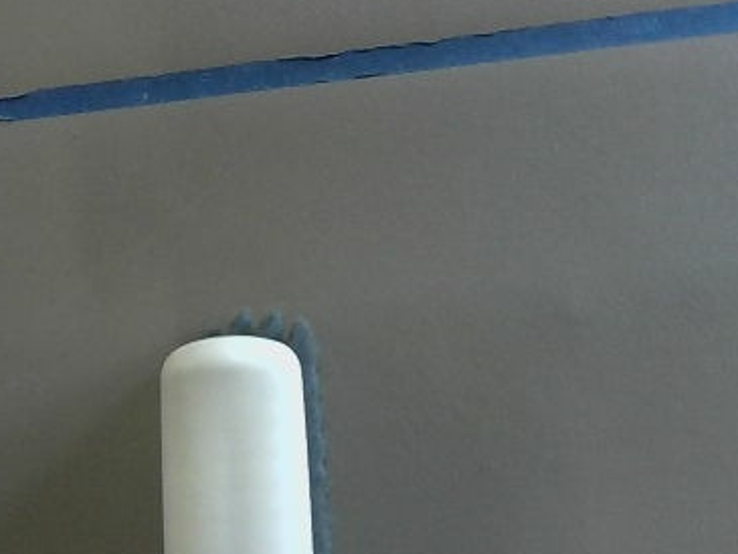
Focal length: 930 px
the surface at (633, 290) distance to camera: 30.4 centimetres
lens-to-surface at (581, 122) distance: 30.6 centimetres
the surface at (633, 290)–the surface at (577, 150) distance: 4.8 centimetres
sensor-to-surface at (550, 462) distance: 30.4 centimetres
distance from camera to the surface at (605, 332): 30.4 centimetres
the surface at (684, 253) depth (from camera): 30.3 centimetres
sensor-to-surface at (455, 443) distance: 30.6 centimetres
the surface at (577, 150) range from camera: 30.6 centimetres
